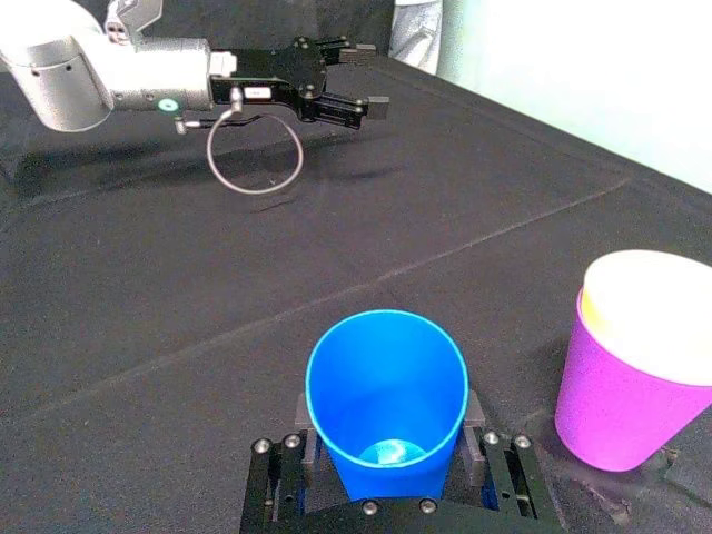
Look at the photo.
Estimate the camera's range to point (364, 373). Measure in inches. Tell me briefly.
In this image, the depth of point (364, 373) is roughly 7.4 in.

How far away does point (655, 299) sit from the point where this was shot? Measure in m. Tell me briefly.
Seen from the camera, point (655, 299) lies at a depth of 0.171 m.

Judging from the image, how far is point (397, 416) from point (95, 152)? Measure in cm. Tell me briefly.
distance from point (397, 416) to point (95, 152) is roughly 50.1 cm

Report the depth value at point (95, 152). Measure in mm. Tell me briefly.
In camera coordinates, point (95, 152) has a depth of 514 mm.

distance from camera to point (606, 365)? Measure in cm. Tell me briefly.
Looking through the camera, point (606, 365) is about 16.9 cm away.

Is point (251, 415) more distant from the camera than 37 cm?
nope

